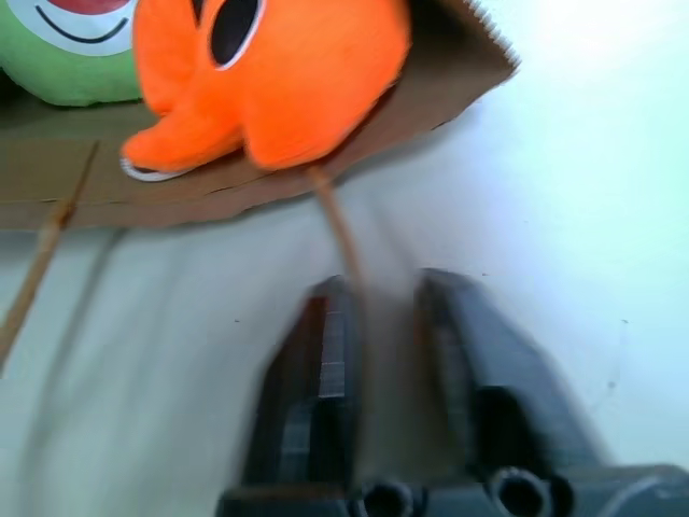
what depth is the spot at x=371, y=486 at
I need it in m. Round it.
0.06

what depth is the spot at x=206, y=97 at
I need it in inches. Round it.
5

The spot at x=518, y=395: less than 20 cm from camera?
Yes

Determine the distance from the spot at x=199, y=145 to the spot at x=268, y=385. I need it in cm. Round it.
8

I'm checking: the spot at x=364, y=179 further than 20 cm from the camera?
No

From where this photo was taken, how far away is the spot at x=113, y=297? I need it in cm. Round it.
12

